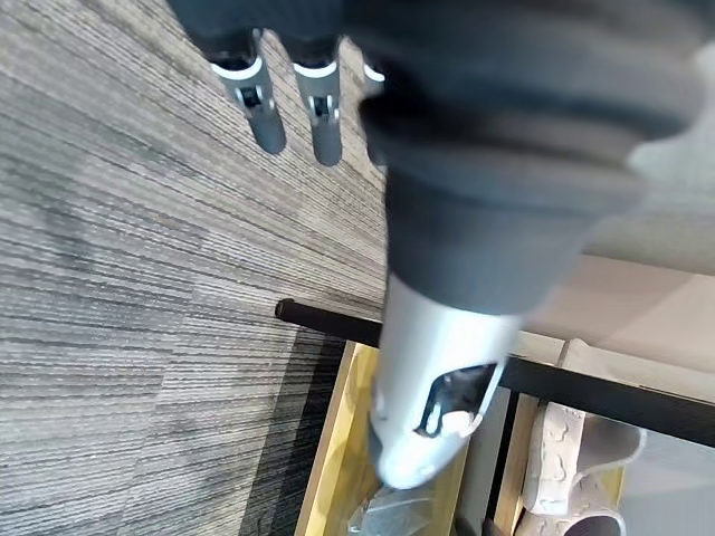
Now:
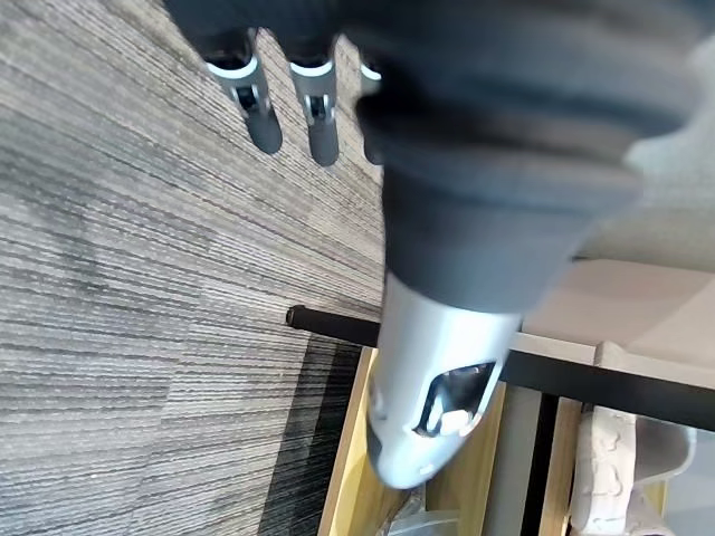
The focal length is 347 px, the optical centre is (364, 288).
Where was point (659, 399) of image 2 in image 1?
[602, 398]
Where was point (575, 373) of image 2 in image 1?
[532, 372]
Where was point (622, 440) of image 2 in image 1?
[570, 432]
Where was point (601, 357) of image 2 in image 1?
[565, 355]
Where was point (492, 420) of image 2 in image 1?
hidden
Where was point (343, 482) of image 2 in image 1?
[326, 463]
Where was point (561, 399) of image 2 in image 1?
[521, 395]
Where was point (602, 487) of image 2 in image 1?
[548, 473]
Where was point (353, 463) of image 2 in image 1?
[336, 446]
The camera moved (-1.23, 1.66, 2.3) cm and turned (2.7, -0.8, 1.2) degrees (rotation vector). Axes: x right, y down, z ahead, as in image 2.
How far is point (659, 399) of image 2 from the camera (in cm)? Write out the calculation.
In image 1: (602, 398)
Lens distortion: small
Without the rotation = (602, 398) rotated by (-2.7, 0.8, -1.2) degrees = (616, 412)
Parallax in x = 616 - 659 = -43 px
Pixels from centre = 616 - 364 = 252 px
Depth = (focal length * move right - pixels from centre * move ahead) / parallax = (347 * (-1.23) - 252 * 2.3) / (-43) = (-426.81 - 579.6) / (-43) = -1006.41 / (-43) = 23.4 cm
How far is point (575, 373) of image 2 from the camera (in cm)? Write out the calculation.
In image 1: (532, 372)
Lens distortion: small
Without the rotation = (532, 372) rotated by (-2.7, 0.8, -1.2) degrees = (542, 386)
Parallax in x = 542 - 575 = -33 px
Pixels from centre = 542 - 364 = 178 px
Depth = (focal length * move right - pixels from centre * move ahead) / parallax = (347 * (-1.23) - 178 * 2.3) / (-33) = (-426.81 - 409.4) / (-33) = -836.21 / (-33) = 25.3 cm
